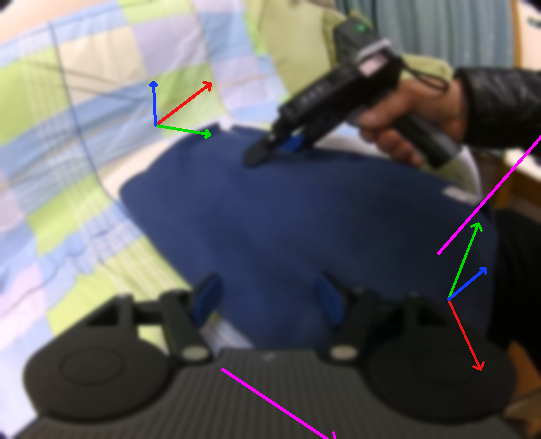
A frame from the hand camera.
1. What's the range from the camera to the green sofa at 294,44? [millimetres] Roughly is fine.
697
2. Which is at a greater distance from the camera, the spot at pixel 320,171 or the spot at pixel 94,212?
spot at pixel 94,212
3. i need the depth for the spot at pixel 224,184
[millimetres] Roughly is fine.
252
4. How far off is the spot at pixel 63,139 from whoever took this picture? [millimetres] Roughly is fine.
322
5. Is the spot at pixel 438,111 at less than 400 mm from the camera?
yes
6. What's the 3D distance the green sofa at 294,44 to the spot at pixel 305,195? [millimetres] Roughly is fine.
752
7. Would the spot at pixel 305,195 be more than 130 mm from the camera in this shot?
yes
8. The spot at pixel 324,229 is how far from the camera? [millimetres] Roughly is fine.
184
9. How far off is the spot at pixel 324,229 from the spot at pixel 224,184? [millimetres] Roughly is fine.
118
